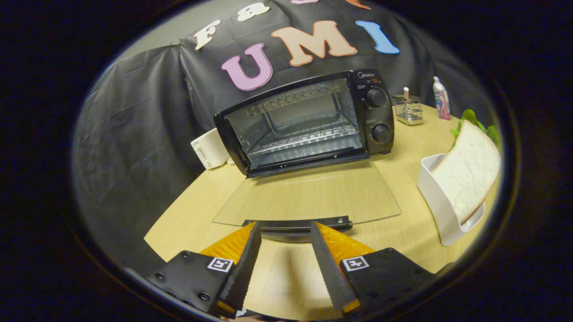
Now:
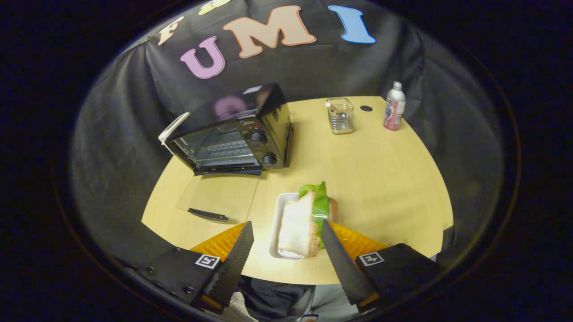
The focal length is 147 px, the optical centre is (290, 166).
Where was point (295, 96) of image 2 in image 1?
hidden
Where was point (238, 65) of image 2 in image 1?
[286, 75]
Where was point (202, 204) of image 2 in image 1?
[264, 215]
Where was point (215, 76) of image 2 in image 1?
[259, 87]
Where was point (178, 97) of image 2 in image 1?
[215, 110]
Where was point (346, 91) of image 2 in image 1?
[392, 99]
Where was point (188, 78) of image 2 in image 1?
[228, 89]
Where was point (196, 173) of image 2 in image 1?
[249, 176]
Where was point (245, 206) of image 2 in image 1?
[361, 204]
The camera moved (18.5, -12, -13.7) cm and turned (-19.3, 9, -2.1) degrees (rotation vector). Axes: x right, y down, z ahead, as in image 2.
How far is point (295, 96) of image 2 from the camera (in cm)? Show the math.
In image 1: hidden, so can't triangulate
Estimated depth ≈ 66.4 cm
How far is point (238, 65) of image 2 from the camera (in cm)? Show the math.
In image 1: (286, 75)
Lens distortion: too large to triangulate
Estimated depth ≈ 51.5 cm
